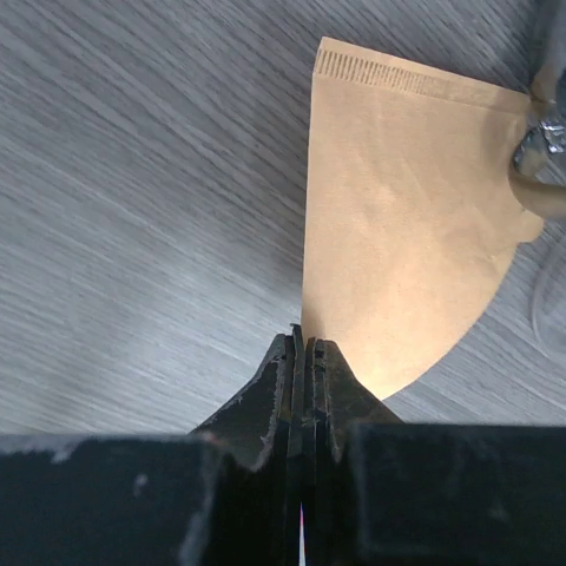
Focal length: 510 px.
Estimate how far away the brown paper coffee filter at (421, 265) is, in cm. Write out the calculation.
Physical span ≈ 13.2 cm
Edge pixels: (417, 378), (430, 68)
Span in the image = sqrt((430 - 417)^2 + (378 - 68)^2) = 310 px
Depth = focal length * physical span / span in the image = 510 * 13.2 / 310 = 21.7 cm
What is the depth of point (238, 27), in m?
0.163
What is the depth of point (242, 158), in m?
0.180
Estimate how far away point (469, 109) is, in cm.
19.1
